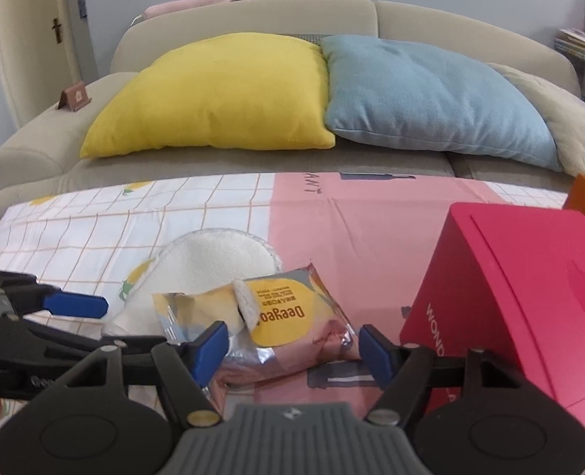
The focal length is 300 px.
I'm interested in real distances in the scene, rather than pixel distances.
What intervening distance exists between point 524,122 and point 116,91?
3.317 ft

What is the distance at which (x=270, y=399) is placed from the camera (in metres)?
0.185

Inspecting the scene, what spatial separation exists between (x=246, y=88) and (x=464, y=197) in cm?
32.4

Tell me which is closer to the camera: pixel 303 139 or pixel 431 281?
pixel 431 281

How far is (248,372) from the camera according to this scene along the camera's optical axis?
169mm

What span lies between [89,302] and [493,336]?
25.7cm

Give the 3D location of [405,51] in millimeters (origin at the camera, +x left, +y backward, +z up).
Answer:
(-217, -491, 365)

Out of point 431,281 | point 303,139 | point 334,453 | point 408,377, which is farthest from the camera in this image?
point 303,139

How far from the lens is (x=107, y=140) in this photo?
43.9cm

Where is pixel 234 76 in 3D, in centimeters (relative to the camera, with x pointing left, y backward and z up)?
(8.7, -41.4, 24.4)

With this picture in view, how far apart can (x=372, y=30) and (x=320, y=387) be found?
108.5cm

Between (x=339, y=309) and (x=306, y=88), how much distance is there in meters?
0.330

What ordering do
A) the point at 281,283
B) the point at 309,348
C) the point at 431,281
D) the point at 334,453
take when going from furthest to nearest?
1. the point at 281,283
2. the point at 309,348
3. the point at 431,281
4. the point at 334,453

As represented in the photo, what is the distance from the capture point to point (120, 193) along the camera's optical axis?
1.267 feet

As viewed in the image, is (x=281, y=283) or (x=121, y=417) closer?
(x=121, y=417)

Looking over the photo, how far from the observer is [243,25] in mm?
891

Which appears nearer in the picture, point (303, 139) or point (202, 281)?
point (202, 281)

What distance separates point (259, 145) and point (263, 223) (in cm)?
15.2

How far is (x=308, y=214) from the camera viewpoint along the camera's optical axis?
0.320 metres

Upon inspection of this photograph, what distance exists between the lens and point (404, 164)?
1.401ft

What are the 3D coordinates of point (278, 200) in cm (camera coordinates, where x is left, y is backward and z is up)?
(1.5, -34.2, 4.1)

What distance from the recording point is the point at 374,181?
1.228 ft

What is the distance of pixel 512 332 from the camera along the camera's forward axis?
8.4cm
